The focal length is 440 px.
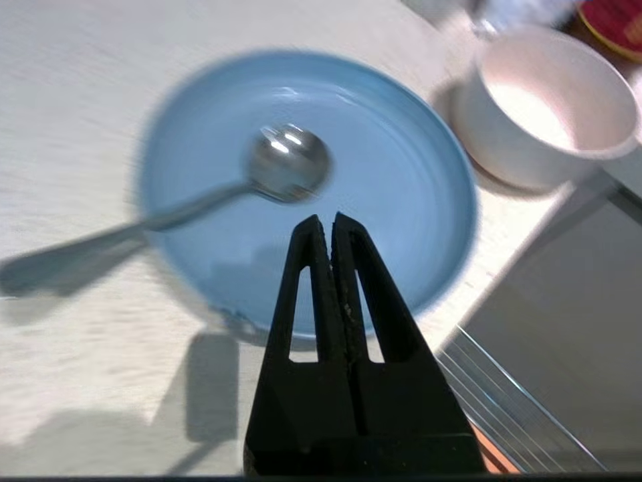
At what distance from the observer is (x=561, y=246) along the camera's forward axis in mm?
505

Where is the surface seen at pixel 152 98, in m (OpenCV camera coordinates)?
(-0.116, -0.098, 0.292)

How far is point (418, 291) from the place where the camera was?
0.240 m

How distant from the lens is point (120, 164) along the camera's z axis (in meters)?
0.265

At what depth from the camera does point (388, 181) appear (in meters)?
0.277

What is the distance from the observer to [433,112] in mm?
286

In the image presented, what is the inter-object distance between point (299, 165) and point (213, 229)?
6.4 cm

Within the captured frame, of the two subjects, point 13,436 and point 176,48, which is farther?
point 176,48

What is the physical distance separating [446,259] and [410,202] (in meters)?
0.045

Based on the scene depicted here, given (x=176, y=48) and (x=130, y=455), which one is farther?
(x=176, y=48)

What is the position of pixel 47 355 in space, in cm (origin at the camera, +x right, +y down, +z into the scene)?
(-13.3, 5.6, 20.2)

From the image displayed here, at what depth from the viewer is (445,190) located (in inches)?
10.76

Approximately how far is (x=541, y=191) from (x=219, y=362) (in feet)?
0.781

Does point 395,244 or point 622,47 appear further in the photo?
point 622,47

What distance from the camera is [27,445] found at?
18.3cm

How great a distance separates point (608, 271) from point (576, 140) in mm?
236

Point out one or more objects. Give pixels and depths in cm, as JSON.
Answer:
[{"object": "blue plate", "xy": [386, 168], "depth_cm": 28.1}, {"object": "bowl", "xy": [547, 107], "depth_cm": 33.4}, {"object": "spoon", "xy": [241, 187], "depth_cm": 25.7}]

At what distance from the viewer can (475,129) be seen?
0.955 ft
